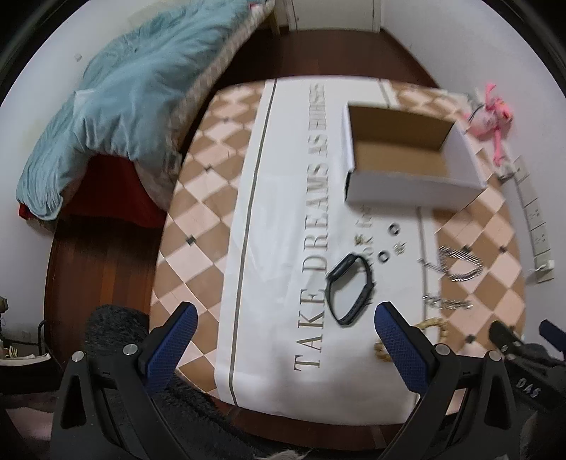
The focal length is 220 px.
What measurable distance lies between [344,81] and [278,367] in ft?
1.692

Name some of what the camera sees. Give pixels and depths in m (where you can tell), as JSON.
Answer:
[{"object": "wooden bead bracelet", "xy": [435, 324]}, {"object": "open white cardboard box", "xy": [406, 184], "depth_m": 0.205}, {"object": "white table runner", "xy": [283, 219], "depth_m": 0.275}, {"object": "smaller silver chain", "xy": [447, 302]}, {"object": "black smartwatch", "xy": [348, 288], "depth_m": 0.235}, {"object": "silver chain bracelet", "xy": [460, 265]}]

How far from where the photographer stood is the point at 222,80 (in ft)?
3.882

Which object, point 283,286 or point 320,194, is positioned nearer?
point 283,286

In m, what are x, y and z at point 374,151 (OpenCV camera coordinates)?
(0.134, -0.132, 0.285)

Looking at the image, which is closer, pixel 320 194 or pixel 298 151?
pixel 320 194

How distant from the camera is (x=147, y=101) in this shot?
30.7 centimetres

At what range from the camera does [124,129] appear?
0.299 metres

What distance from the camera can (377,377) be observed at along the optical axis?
0.195 metres

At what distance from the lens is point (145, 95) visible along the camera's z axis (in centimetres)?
30.2

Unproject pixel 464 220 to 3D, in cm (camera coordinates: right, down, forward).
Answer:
(25.9, -2.9, 23.2)

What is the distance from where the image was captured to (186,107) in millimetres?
449

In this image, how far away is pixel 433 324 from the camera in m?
0.202

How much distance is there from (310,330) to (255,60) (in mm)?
1796

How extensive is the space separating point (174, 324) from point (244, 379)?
184 millimetres

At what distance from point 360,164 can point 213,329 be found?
29.6cm

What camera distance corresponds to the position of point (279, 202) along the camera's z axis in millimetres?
283

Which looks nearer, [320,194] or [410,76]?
[320,194]
